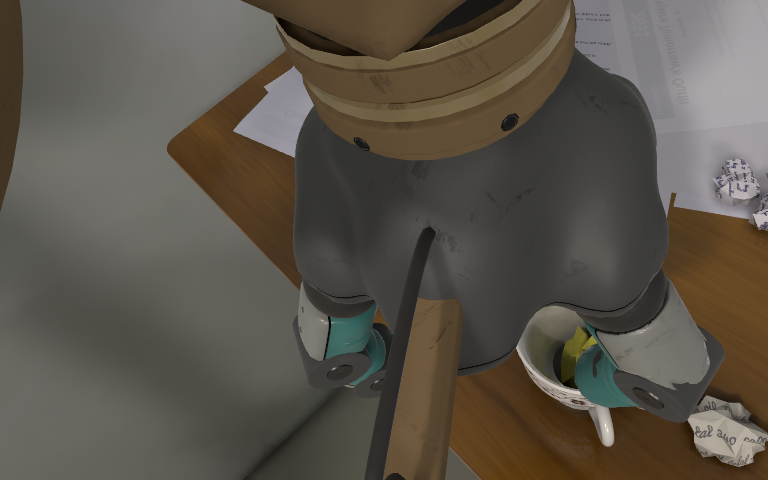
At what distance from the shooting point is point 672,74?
1.602 ft

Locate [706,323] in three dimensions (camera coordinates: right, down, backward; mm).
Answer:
(199, 52, -375)

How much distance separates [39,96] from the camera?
1.875ft

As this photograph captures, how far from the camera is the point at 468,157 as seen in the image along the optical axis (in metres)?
0.126

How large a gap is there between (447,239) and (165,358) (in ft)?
2.705

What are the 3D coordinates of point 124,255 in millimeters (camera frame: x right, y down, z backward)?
(-311, 19, -729)

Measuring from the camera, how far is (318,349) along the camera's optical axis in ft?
0.642

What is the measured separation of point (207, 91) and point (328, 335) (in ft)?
1.838

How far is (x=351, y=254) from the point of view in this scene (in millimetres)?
158

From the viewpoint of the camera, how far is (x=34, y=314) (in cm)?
69.3

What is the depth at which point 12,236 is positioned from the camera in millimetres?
627

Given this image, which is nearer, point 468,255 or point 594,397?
point 468,255

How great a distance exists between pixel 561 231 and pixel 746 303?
0.988 ft

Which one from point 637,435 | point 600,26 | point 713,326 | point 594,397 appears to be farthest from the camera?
point 600,26

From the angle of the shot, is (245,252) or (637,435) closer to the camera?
(637,435)

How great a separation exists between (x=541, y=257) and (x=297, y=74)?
524mm

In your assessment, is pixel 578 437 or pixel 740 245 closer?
pixel 578 437

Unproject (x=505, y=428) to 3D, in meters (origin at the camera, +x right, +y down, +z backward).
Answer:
(0.074, 0.116, -0.372)

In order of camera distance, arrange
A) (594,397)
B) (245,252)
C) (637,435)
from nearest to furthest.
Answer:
(594,397) → (637,435) → (245,252)

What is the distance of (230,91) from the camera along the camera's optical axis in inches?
27.61

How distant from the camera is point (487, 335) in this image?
0.140m

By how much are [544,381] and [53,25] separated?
0.519 meters
